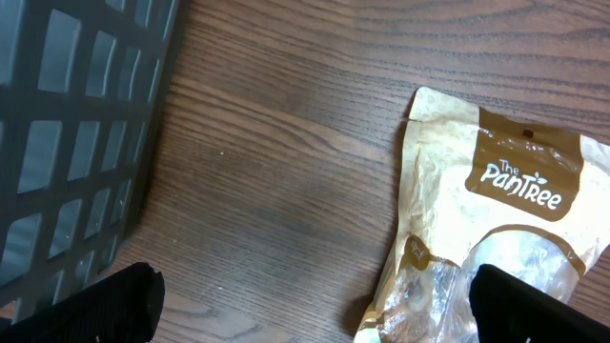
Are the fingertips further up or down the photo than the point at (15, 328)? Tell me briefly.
In the photo, the fingertips appear further up.
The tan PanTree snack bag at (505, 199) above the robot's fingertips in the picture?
Yes.
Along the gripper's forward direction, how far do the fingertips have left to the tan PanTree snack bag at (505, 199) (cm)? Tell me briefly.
Around 9.7 cm to go.
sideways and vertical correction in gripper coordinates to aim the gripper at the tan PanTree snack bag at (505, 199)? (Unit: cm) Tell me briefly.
It's 12.8 cm to the right and 2.9 cm down.
